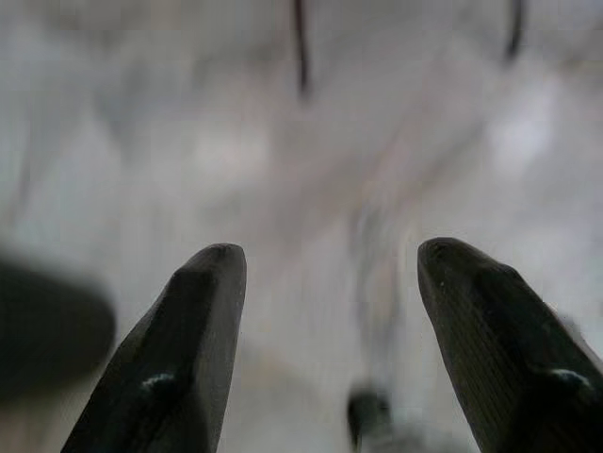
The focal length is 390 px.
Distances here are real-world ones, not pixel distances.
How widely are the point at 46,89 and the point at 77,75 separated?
80mm

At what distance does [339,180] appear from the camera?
2.505 ft

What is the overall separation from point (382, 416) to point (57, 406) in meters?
0.66

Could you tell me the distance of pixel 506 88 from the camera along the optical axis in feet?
2.68

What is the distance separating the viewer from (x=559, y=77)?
817 millimetres

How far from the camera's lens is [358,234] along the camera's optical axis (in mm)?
699

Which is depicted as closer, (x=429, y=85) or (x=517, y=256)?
(x=517, y=256)

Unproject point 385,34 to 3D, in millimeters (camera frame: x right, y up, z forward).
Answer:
(180, 417, 859)

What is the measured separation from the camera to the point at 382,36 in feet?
2.82

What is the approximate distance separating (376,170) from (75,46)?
2.565 feet

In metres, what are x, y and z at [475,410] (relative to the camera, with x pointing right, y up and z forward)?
(0.032, -0.035, 0.072)

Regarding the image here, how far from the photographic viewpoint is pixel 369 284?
2.155ft

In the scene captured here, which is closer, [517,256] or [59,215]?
[517,256]

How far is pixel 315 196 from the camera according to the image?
0.76 m

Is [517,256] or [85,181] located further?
[85,181]

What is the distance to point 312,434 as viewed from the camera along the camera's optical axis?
23.62 inches

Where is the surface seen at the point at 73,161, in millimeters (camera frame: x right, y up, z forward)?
(-511, 131, 846)

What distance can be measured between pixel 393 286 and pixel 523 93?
20.31 inches

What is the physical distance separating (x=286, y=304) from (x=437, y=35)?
66.7cm

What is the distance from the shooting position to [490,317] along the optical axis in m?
0.07

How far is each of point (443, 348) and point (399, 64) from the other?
0.85 metres
